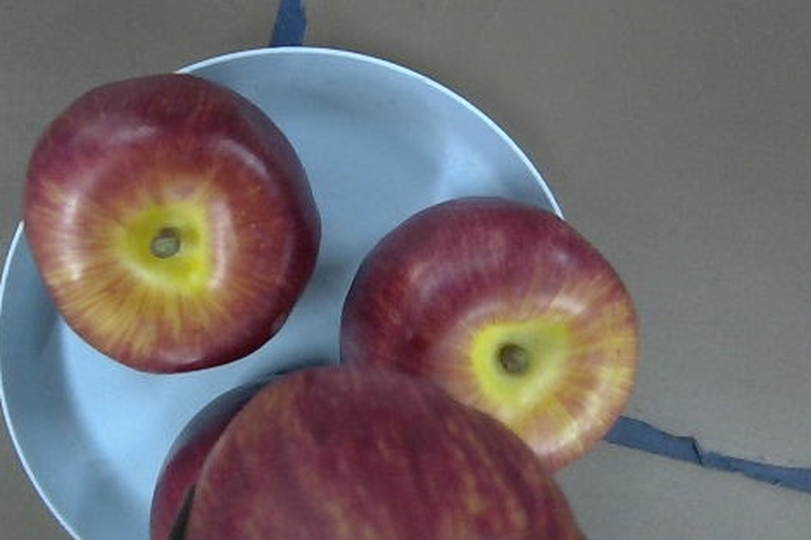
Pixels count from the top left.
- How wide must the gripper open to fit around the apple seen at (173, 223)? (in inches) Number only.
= 2.8
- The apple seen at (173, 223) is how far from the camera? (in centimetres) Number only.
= 19.4
